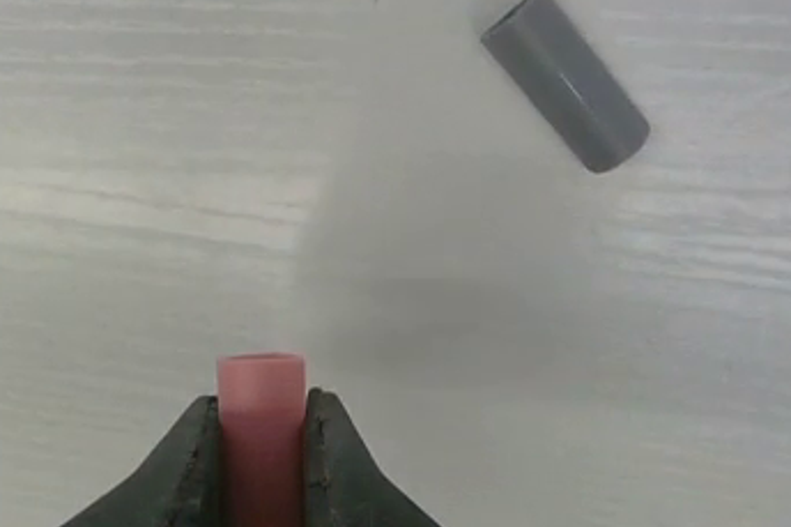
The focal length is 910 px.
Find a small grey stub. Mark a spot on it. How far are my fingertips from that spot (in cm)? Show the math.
Where the fingertips would meet: pixel (268, 416), depth ≈ 14.9 cm
Small grey stub: pixel (534, 40), depth ≈ 14.7 cm
Ahead = object depth - fingertip depth = 14.7 - 14.9 = -0.2 cm
Right of the fingertips ≈ 4.3 cm
Down from the fingertips ≈ -6.1 cm
Distance = √(ahead² + right² + down²) = √((-0.2)² + 4.3² + (-6.1)²) = 7.5 cm
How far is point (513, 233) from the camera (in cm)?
16.7
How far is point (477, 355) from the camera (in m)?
0.178
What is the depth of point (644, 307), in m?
0.168
